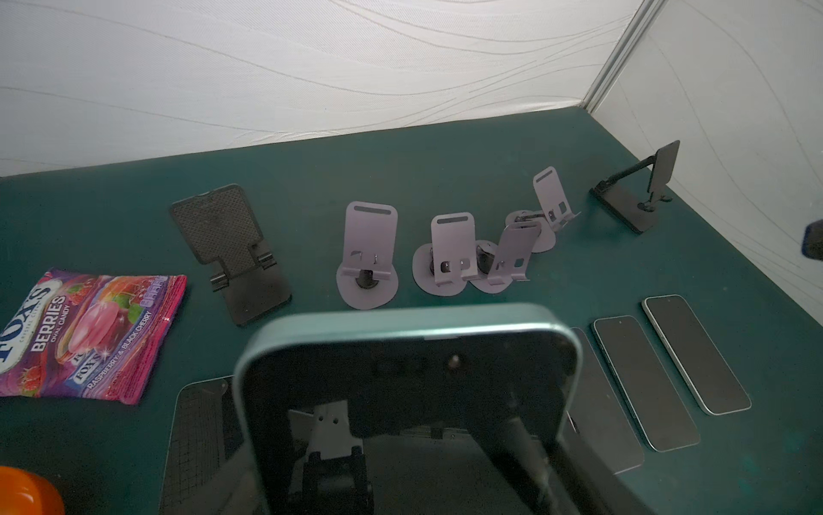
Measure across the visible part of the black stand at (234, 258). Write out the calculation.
Real span ≈ 14.7 cm
Edge pixels: (203, 194), (263, 316)
Span in the image = √((263 − 203)² + (316 − 194)²) = 136 px
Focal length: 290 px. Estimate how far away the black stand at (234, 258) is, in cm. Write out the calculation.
Distance = focal length × real span / span in the image = 290 × 14.7 / 136 = 31.3 cm
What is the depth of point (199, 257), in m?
0.311
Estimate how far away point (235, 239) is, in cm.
32.4
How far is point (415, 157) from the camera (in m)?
0.561
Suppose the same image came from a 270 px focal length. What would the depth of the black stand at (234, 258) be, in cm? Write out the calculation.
Distance = focal length × real span / span in the image = 270 × 14.7 / 136 = 29.2 cm
